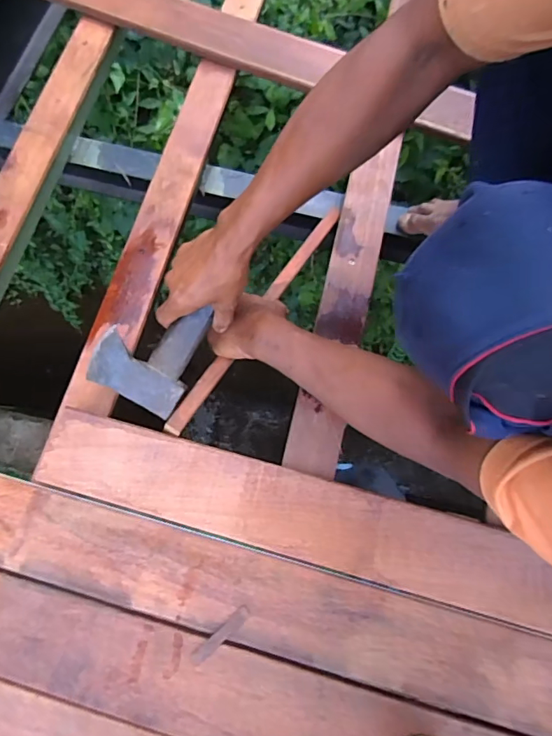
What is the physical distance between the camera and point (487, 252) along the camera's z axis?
0.233m

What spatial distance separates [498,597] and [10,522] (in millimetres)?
546

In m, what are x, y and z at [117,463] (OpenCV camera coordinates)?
(-0.188, 0.110, 0.561)

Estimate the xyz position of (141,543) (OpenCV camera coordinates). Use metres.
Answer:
(-0.153, 0.194, 0.544)

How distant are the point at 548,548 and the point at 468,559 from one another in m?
0.239

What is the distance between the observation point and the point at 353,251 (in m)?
0.661

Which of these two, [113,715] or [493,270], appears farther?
[113,715]

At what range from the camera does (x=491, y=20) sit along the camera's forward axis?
29.5cm

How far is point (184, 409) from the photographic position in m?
0.570

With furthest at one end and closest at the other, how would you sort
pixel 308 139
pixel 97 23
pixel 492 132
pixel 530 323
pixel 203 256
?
pixel 97 23, pixel 492 132, pixel 203 256, pixel 308 139, pixel 530 323

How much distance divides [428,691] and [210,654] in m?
0.225

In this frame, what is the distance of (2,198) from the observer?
0.660m

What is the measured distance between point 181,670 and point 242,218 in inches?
18.38

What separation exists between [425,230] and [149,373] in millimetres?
471

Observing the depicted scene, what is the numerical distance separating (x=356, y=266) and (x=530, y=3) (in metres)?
0.394

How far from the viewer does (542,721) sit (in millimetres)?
515

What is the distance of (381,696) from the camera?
52.4cm

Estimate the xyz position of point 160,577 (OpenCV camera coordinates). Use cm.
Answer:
(-12.9, 22.6, 53.8)

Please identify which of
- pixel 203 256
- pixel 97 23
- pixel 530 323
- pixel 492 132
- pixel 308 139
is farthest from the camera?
pixel 97 23

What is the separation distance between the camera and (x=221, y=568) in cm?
54.3

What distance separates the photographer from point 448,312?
248 millimetres

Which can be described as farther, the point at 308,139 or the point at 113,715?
the point at 113,715

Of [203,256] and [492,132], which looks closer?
[203,256]
